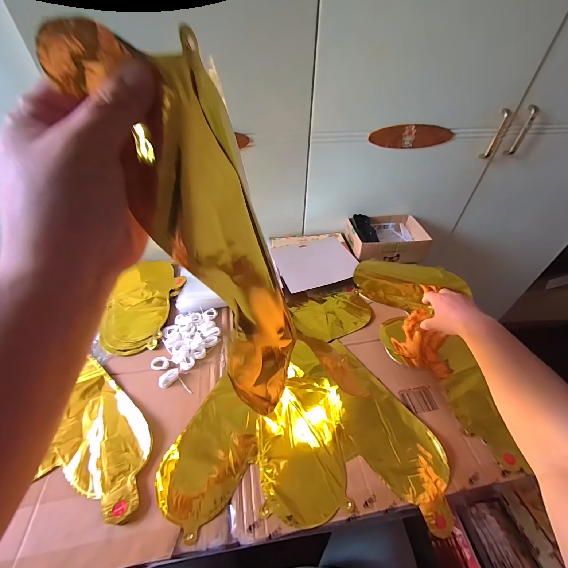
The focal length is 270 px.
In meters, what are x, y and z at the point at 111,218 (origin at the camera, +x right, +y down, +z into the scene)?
(-0.094, -0.036, 0.148)

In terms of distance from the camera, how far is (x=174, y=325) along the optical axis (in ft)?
1.842

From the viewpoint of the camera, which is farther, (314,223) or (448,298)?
(314,223)

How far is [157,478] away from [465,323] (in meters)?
0.504

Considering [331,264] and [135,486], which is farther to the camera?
[331,264]

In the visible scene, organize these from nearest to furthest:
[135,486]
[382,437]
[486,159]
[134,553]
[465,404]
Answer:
[134,553], [135,486], [382,437], [465,404], [486,159]

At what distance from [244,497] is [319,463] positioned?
0.369 ft

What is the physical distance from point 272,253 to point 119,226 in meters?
0.541

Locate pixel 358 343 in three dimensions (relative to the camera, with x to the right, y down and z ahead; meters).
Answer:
(0.146, 0.117, 0.531)

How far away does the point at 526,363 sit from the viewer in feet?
1.122

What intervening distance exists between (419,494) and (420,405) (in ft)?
0.412

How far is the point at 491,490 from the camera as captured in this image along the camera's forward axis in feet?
2.199

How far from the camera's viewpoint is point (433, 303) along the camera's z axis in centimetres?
51.1

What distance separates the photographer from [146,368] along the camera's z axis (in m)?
0.495

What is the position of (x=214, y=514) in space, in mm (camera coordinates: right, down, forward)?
(-91, 306, 359)

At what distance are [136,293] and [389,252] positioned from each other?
62.1cm

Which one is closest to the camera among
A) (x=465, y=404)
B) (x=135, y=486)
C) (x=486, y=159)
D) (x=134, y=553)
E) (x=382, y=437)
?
(x=134, y=553)

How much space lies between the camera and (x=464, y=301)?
0.466m

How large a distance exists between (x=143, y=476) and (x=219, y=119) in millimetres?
452

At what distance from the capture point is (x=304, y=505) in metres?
0.366

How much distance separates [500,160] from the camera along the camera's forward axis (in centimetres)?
69.4

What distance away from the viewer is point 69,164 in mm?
125

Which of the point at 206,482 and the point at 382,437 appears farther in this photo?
the point at 382,437
